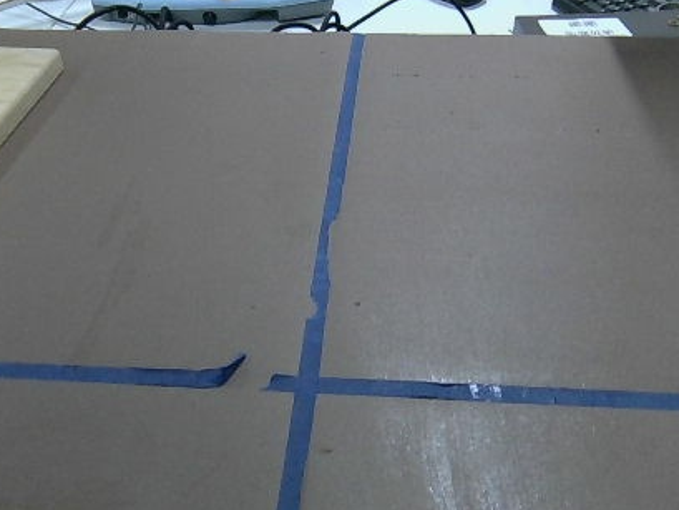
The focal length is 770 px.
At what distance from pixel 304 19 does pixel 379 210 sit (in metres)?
0.554

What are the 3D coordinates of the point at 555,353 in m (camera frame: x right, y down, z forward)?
(0.105, 0.048, 0.373)

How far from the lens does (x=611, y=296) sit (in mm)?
405

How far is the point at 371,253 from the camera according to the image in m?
0.435

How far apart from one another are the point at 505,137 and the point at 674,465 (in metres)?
0.273

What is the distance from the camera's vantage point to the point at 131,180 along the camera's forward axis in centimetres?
49.6

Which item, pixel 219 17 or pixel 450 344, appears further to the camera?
pixel 219 17

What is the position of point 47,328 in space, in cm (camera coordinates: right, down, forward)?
(-15.0, 3.7, 38.9)

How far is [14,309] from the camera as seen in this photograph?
399mm

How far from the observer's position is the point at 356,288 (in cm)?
41.1

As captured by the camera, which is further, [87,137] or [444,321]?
[87,137]

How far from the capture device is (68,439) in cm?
33.3

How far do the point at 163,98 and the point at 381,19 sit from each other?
0.451 m

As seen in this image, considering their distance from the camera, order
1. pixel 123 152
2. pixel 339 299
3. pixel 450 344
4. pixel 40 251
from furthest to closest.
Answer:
pixel 123 152
pixel 40 251
pixel 339 299
pixel 450 344

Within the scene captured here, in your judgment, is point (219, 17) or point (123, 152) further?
point (219, 17)

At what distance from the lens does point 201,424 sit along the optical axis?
0.339 meters

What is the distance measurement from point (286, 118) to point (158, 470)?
0.999 feet

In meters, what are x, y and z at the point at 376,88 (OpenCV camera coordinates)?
(0.027, -0.125, 0.590)

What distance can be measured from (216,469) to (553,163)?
1.005ft

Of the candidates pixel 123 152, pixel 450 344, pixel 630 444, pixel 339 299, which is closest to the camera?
pixel 630 444

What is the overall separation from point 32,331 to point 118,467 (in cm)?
10.5

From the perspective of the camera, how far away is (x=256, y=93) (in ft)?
1.921

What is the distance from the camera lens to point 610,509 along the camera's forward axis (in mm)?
305
